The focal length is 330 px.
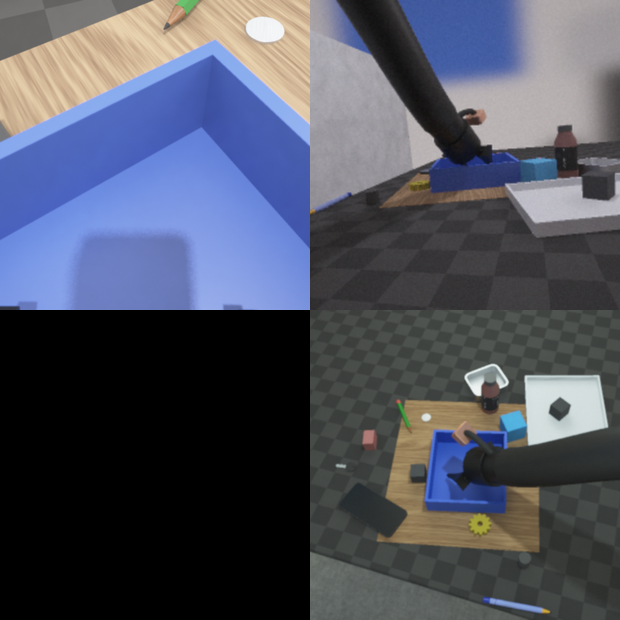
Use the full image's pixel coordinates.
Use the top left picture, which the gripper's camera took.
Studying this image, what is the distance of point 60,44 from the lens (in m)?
0.204

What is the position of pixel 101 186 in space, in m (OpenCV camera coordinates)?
(-0.024, 0.014, 0.150)

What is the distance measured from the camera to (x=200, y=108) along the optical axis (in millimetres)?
151

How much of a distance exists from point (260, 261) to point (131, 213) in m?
0.056

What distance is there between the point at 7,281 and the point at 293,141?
4.65 inches

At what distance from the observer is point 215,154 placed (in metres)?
0.157

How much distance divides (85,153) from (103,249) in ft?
0.132

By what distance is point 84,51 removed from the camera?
20.0 cm

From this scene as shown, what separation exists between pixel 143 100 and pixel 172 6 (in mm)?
127

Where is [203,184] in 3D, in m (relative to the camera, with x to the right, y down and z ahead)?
(0.022, 0.013, 0.149)

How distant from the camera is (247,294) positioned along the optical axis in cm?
12.4

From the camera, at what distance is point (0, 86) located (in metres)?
0.187

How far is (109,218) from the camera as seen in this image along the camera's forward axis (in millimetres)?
142

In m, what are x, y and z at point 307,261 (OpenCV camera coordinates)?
(0.060, 0.042, 0.130)

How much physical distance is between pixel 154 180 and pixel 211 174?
2.6 centimetres

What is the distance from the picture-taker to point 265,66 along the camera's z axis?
0.622ft

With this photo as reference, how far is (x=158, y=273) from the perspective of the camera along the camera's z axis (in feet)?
0.425
